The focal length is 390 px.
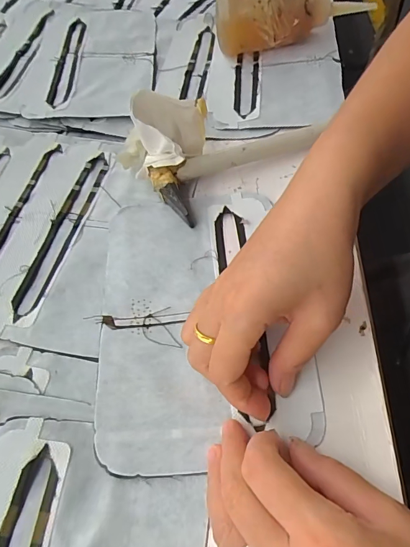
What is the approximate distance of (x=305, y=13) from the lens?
378mm

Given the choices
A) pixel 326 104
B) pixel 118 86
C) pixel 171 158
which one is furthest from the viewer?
pixel 118 86

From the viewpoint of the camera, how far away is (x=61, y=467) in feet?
0.685

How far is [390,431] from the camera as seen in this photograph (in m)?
0.206

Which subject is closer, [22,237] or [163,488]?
[163,488]

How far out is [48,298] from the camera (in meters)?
0.273

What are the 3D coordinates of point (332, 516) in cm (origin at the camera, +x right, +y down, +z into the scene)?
(4.9, 9.3, 14.7)

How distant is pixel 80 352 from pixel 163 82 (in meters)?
0.293

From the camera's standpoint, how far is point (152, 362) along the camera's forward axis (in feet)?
0.794

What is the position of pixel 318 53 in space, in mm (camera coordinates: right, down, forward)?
(117, -226, 397)

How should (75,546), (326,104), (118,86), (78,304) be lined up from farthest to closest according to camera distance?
1. (118,86)
2. (326,104)
3. (78,304)
4. (75,546)

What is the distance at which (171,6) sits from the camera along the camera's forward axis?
482 millimetres

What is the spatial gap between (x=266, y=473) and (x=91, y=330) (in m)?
0.146

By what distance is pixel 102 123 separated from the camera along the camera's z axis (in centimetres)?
36.9

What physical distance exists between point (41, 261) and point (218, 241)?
136 mm

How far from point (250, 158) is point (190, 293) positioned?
5.11 inches

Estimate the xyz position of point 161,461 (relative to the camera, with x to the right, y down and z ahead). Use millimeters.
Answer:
(-24, 103, 211)

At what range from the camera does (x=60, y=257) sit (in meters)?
0.295

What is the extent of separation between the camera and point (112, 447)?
21.5 centimetres

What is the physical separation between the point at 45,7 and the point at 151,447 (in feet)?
1.665

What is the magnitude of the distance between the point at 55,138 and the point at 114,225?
129 millimetres

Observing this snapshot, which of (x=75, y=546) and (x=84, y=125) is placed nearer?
(x=75, y=546)

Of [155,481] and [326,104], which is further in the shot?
[326,104]
